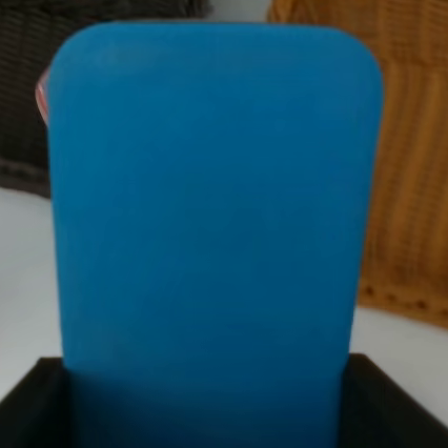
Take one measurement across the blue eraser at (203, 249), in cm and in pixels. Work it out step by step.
Actual size ~ 4.9 cm
Edge pixels: (56, 249), (361, 249)
Apparent size = 361 - 56 = 305 px
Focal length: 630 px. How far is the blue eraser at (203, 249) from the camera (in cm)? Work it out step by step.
Depth = focal length * actual size / apparent size = 630 * 4.9 / 305 = 10.1 cm
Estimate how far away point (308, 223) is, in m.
0.10
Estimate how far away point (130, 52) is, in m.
0.09
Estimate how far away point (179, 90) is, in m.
0.09
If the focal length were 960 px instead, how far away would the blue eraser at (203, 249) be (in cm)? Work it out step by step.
Depth = focal length * actual size / apparent size = 960 * 4.9 / 305 = 15.4 cm
